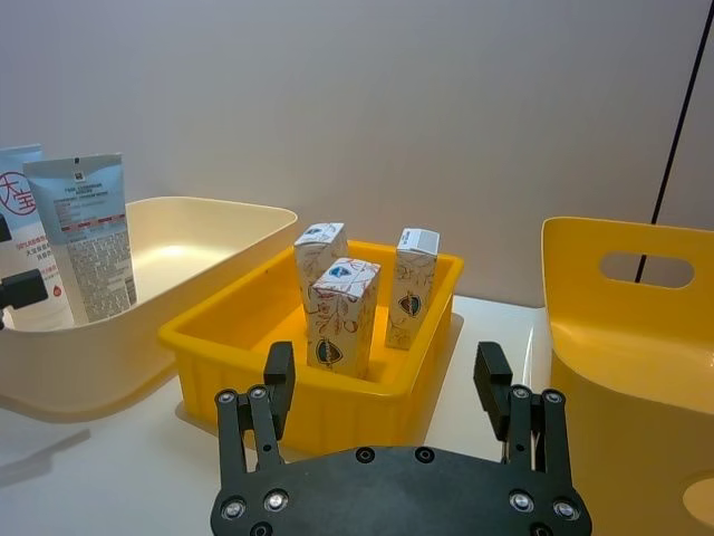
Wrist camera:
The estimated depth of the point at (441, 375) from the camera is 38.3 cm.
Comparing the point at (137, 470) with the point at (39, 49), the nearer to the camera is the point at (137, 470).
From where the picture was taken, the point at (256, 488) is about 11.1 cm away.
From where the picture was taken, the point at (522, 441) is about 13.5 cm away.
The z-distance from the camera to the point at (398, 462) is 11.6 cm.
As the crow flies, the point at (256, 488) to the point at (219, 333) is 26.0 cm.
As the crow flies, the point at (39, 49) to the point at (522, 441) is 79.8 cm.
